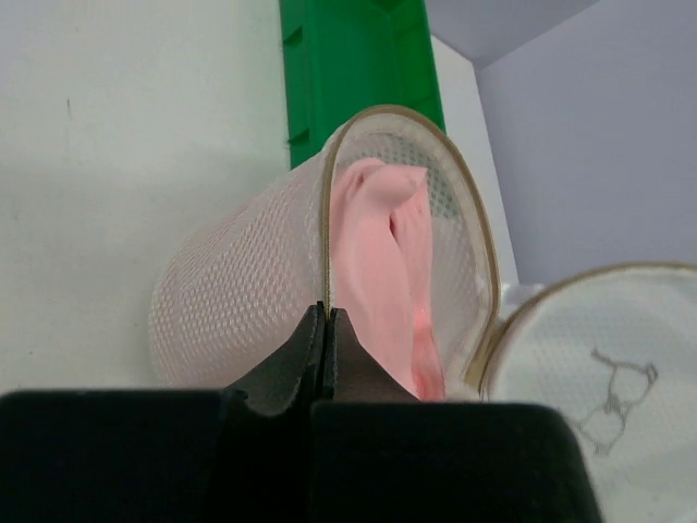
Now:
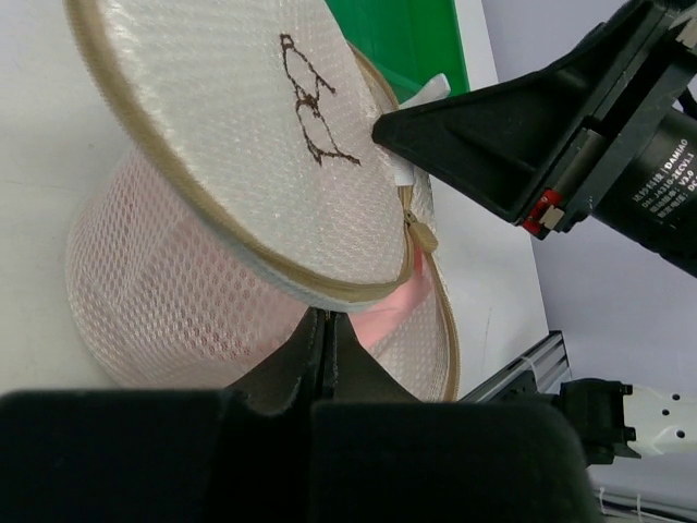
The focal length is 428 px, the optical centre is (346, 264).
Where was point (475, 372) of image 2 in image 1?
hidden
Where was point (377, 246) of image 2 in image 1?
hidden
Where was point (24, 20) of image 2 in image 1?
[102, 177]
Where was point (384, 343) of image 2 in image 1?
hidden
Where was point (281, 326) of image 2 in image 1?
hidden
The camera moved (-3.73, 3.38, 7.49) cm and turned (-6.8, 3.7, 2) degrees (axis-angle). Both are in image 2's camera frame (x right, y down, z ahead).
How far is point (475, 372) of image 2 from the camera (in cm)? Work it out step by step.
In image 1: hidden, so can't triangulate
Depth ≈ 52.7 cm
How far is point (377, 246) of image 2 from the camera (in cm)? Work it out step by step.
In image 1: hidden, so can't triangulate
Depth ≈ 16.1 cm
